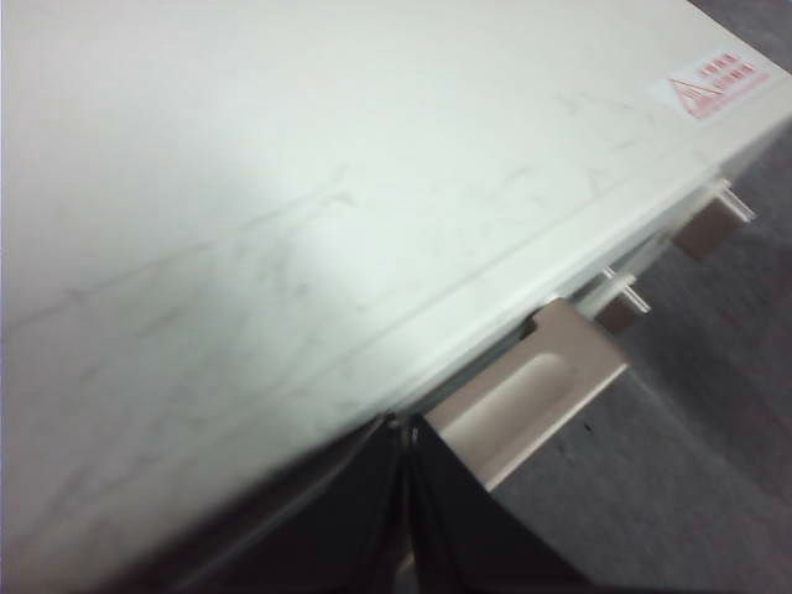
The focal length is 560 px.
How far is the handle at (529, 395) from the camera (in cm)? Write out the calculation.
True span ≈ 2.3 cm
Opposite edges: (497, 359), (560, 429)
Span in pixels = √((560 - 497)² + (429 - 359)²) = 94 px
Distance from the camera = focal length × true span / span in pixels = 560 × 2.3 / 94 = 13.7 cm
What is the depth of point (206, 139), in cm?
14.5
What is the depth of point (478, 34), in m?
0.188
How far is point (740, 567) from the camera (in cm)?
32.2
